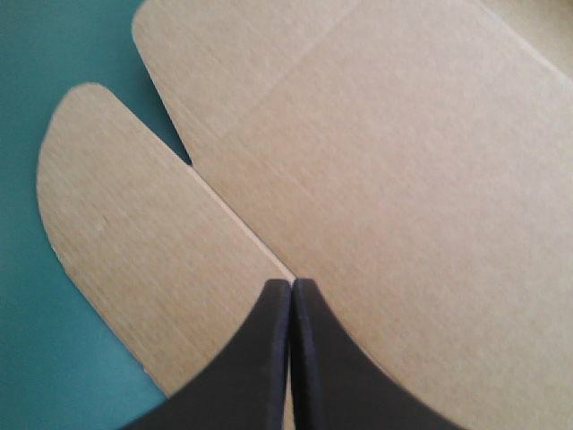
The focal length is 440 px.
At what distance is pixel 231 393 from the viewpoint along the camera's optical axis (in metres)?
0.068

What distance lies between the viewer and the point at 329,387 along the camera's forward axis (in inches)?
2.78

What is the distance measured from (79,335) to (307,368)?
213 millimetres

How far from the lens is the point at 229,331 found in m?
0.239

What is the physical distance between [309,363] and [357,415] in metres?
0.018

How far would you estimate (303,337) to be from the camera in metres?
0.089

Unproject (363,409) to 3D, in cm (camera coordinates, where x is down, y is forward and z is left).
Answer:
(3.1, 6.4, -1.1)

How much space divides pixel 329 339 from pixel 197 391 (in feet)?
0.093

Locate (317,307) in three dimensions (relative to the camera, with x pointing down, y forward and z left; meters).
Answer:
(0.026, 0.100, -0.007)

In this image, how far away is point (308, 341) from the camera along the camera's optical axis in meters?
0.087

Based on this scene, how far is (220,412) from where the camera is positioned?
62mm

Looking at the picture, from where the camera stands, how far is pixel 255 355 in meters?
0.081

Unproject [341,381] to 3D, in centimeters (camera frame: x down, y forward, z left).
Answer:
(3.1, 7.3, -0.9)

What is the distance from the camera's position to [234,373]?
0.245 feet

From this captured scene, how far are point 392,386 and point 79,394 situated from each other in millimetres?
226

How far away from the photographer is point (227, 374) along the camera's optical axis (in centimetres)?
7.4
